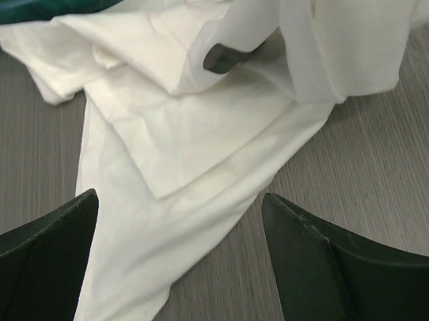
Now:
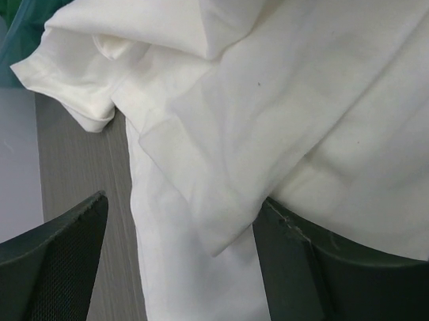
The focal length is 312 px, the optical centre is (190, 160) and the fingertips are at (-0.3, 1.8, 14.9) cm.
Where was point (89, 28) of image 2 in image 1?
[96, 40]
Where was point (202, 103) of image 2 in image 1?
[163, 117]
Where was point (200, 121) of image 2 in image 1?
[159, 127]
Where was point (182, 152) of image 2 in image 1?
[143, 141]
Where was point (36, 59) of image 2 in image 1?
[22, 31]
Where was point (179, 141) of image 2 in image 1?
[141, 133]
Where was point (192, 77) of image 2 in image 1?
[156, 99]
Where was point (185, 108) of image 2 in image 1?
[150, 116]
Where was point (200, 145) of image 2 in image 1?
[156, 140]
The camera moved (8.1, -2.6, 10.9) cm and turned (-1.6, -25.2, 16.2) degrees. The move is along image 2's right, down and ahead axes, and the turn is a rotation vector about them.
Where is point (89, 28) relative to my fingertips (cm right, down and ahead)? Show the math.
Match in image 1: (96, 40)
Lens distortion: small
Corrected for the turn = (96, 40) rotated by (1.6, 25.2, -16.2) degrees = (205, 47)
Disparity in x = 205 - 89 = 116 px
Pixels from centre = 205 - 190 = 15 px
Depth = (focal length * move right - pixels from centre * move ahead) / disparity = (312 * 8.1 - 15 * 10.9) / 116 = (2527.2 - 163.5) / 116 = 2363.7 / 116 = 20.4 cm
Right of the camera = (x - centre x) * depth / focal length = (89 - 190) * 20.4 / 312 = -6.6 cm
Down from the camera = (y - centre y) * depth / focal length = (28 - 160) * 20.4 / 312 = -8.6 cm
Offset = (right, down, depth) - fingertips = (-6.6, -8.6, 20.4) - (-0.3, 1.8, 14.9) = (-6.3, -10.4, 5.5) cm
Between the fingers? no
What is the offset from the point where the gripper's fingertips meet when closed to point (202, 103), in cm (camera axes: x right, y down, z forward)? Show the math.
Match in image 1: (163, 117)
Lens distortion: small
Corrected for the turn = (163, 117) rotated by (1.6, 25.2, -16.2) degrees = (290, 95)
Disparity in x = 290 - 202 = 88 px
Pixels from centre = 290 - 190 = 100 px
Depth = (focal length * move right - pixels from centre * move ahead) / disparity = (312 * 8.1 - 100 * 10.9) / 88 = (2527.2 - 1090) / 88 = 1437.2 / 88 = 16.3 cm
Right of the camera = (x - centre x) * depth / focal length = (202 - 190) * 16.3 / 312 = 0.6 cm
Down from the camera = (y - centre y) * depth / focal length = (103 - 160) * 16.3 / 312 = -3.0 cm
Offset = (right, down, depth) - fingertips = (0.6, -3.0, 16.3) - (-0.3, 1.8, 14.9) = (0.9, -4.8, 1.4) cm
Between the fingers? no
